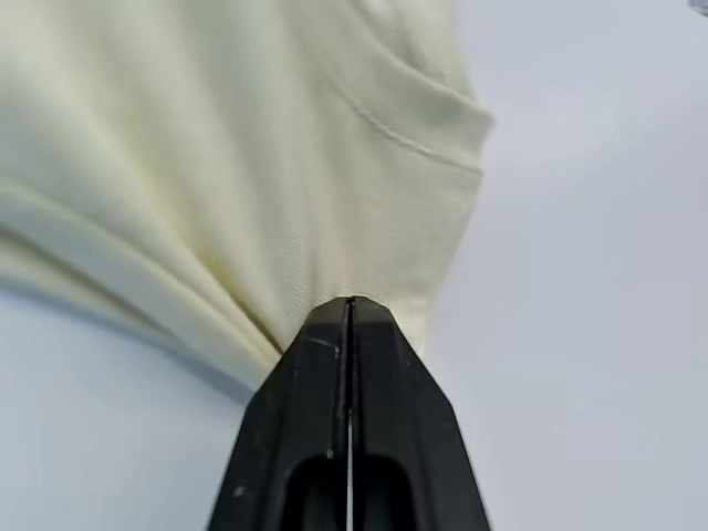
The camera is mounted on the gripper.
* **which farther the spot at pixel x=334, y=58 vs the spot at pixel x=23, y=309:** spot at pixel x=334, y=58
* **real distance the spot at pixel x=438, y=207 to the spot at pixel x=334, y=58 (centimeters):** 5.9
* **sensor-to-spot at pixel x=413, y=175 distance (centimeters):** 11.3
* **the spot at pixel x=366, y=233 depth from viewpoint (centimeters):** 10.4
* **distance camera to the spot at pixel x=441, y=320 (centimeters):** 10.6
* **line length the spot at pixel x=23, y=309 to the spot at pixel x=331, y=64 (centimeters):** 10.8
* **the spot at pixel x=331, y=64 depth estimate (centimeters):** 10.8
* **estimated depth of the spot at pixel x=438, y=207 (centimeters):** 11.3
